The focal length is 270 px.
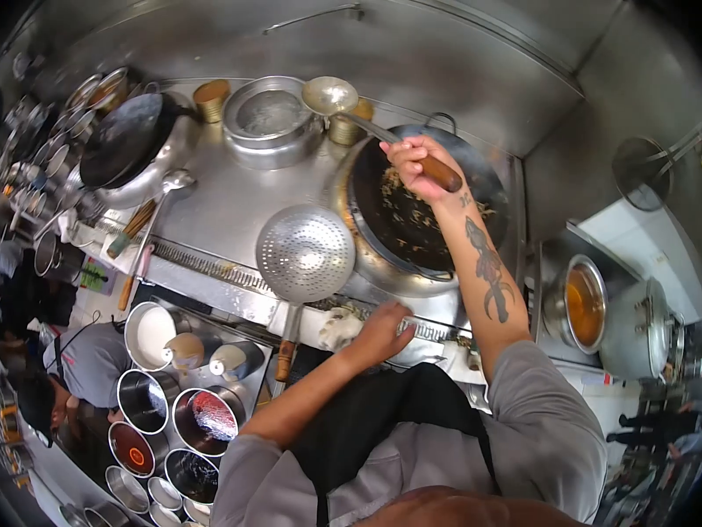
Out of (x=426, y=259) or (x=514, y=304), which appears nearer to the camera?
(x=514, y=304)

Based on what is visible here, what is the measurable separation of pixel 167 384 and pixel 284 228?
1.888ft

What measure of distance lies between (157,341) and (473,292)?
0.706 m

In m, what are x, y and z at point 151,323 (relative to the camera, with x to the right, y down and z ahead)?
(-0.523, 0.155, 0.551)

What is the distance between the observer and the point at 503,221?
69.4 cm

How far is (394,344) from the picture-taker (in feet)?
1.439

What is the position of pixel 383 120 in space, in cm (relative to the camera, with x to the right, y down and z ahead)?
(12.0, -50.9, 86.4)

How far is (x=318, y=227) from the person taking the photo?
0.754 metres

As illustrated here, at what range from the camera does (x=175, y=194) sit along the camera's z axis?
79.1 centimetres

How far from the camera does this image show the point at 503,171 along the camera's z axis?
2.414 feet

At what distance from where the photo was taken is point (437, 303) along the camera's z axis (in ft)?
4.445

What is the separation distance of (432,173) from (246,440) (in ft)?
1.502

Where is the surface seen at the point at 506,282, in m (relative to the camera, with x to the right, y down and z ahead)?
(0.226, 0.027, 0.345)

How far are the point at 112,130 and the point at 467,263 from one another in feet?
4.482

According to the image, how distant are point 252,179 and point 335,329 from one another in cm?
63.2

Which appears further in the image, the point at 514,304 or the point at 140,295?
the point at 140,295

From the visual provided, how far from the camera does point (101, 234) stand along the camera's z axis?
0.713 meters

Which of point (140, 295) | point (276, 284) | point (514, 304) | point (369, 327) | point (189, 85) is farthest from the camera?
point (140, 295)

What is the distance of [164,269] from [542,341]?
1.170m

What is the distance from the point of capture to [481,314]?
358 mm

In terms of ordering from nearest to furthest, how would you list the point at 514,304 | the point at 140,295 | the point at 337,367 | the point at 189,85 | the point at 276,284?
the point at 514,304, the point at 337,367, the point at 276,284, the point at 189,85, the point at 140,295

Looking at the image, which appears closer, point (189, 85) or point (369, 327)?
point (369, 327)

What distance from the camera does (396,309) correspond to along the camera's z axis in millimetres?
481
